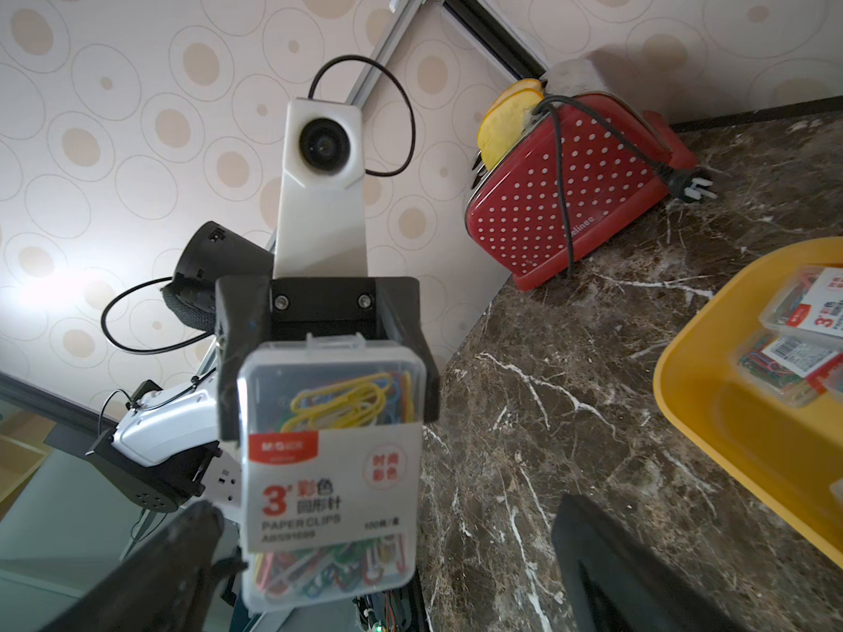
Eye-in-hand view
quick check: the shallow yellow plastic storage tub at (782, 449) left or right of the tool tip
right
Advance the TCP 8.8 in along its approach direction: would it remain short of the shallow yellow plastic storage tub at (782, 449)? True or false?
false
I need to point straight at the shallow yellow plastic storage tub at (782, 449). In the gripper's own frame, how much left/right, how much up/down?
right 11.5 in / down 4.5 in
